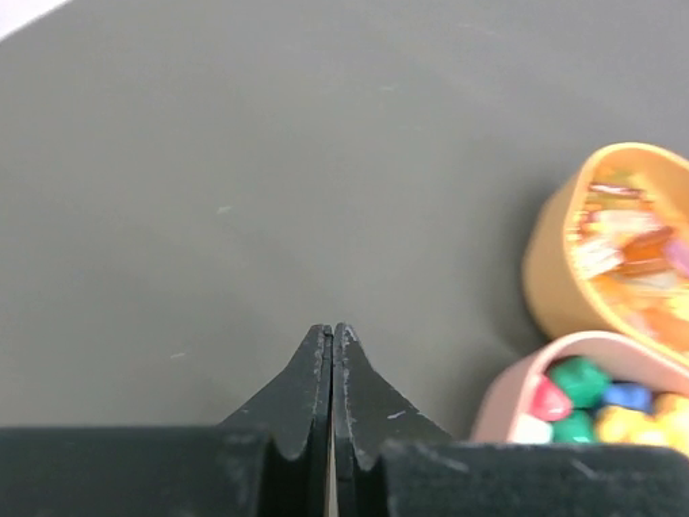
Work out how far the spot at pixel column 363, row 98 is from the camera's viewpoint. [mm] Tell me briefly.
The distance between the lens and the spot at pixel column 363, row 98 is 281 mm.
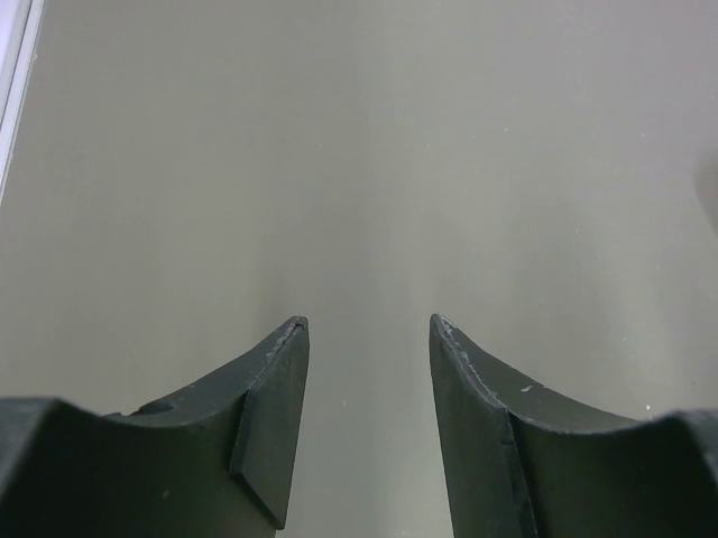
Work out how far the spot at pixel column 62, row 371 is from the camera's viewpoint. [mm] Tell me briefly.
The distance between the lens and the spot at pixel column 62, row 371 is 286 mm.
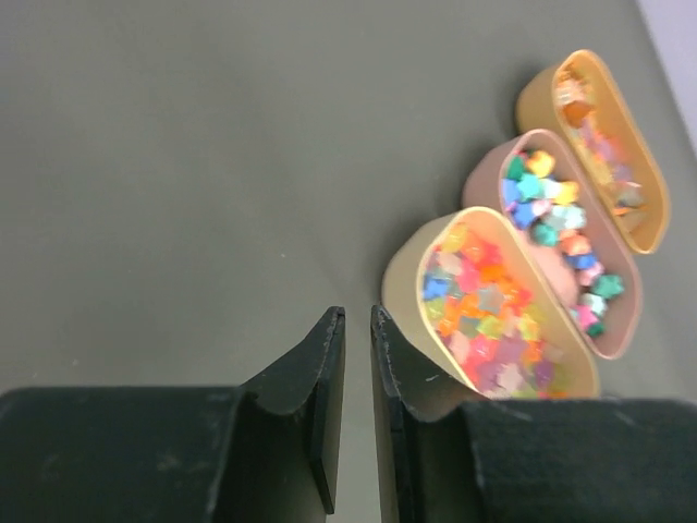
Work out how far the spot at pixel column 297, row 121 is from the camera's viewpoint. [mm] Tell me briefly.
The distance between the lens and the spot at pixel column 297, row 121 is 259 mm.
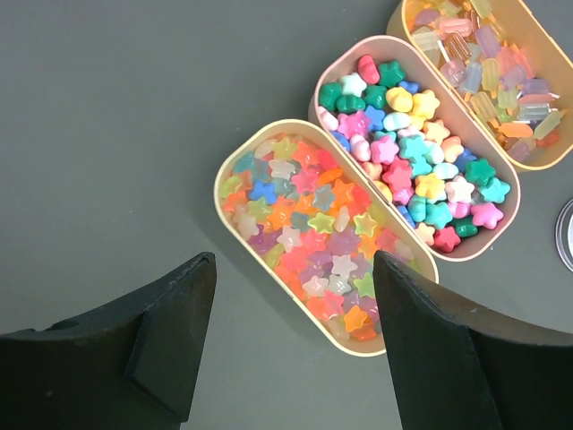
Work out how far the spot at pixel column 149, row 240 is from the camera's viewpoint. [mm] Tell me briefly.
The distance between the lens and the spot at pixel column 149, row 240 is 285 mm.
